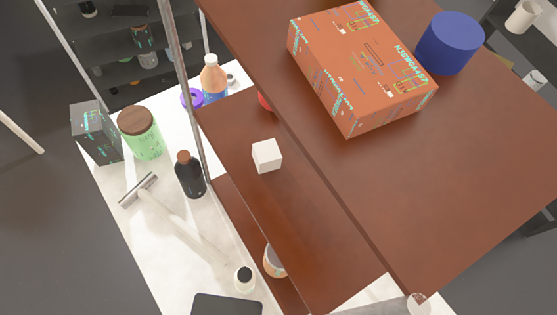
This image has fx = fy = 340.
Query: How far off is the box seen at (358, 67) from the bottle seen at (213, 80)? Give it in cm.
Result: 66.1
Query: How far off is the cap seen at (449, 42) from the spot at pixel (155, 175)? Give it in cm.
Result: 77.6
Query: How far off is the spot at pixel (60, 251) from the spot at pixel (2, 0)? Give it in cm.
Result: 166.2
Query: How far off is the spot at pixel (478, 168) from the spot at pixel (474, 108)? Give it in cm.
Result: 5.3
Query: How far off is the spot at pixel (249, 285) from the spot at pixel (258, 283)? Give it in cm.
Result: 11.4
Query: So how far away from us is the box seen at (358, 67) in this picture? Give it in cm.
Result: 23.5
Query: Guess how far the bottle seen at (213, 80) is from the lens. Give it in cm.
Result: 84.5
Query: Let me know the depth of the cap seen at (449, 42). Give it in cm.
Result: 25.2
